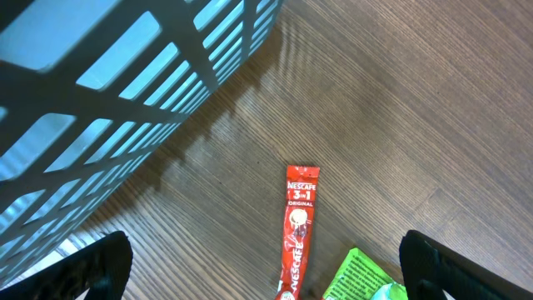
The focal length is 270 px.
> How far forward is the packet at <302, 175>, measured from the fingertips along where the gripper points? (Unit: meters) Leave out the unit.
0.17
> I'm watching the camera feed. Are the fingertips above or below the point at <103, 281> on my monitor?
above
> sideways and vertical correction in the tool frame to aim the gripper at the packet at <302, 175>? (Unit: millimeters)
37 to the right; 77 down
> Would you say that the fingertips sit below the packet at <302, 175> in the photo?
yes
